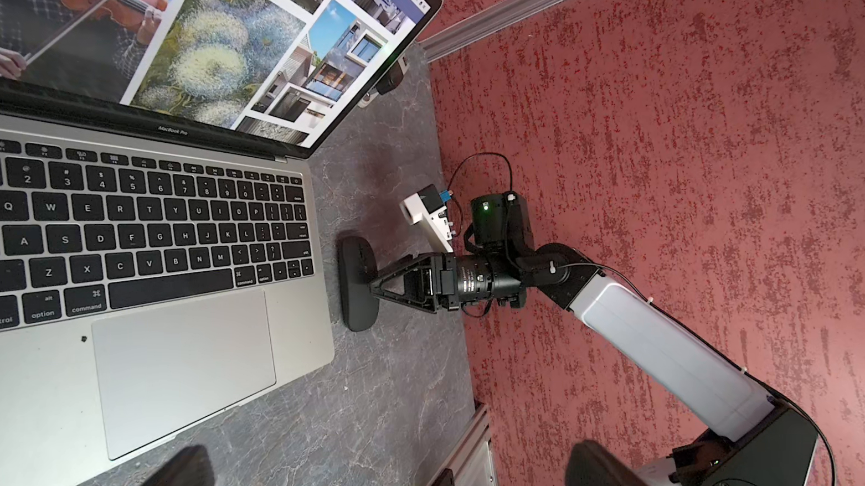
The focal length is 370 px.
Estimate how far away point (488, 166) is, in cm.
77.5
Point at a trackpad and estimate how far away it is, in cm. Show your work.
Position in the image: (181, 357)
Edges: (99, 388), (272, 359)
Span in the image = sqrt((272 - 99)^2 + (388 - 359)^2) = 175 px
Real span: about 13.1 cm
Distance = focal length * real span / span in the image = 370 * 13.1 / 175 = 27.7 cm
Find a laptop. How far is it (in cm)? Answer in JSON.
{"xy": [114, 76], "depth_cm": 23.6}
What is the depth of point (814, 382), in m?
0.547
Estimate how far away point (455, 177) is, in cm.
81.4
